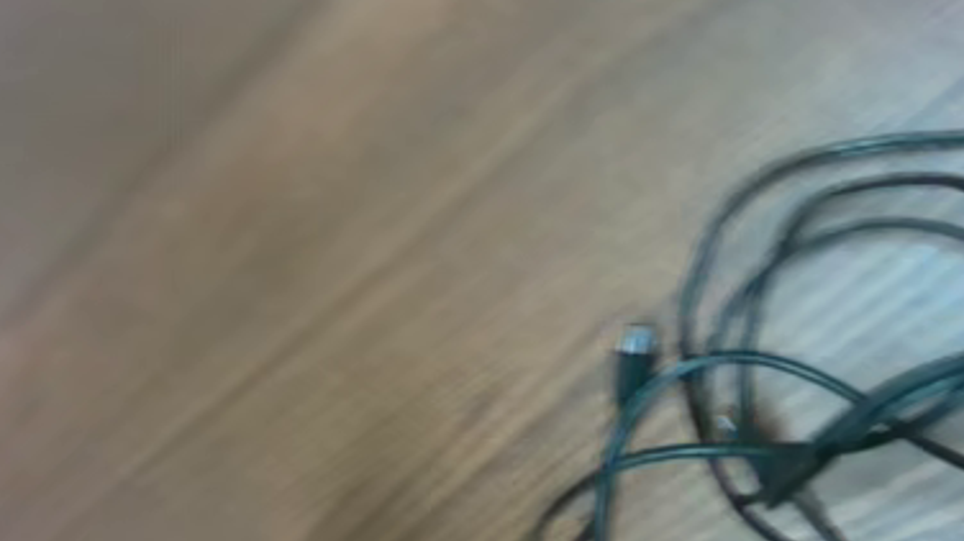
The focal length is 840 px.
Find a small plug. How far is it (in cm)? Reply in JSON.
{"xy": [637, 342], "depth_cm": 37.0}
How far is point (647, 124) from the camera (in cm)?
37.3
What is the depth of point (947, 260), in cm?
31.4
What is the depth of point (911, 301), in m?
0.319
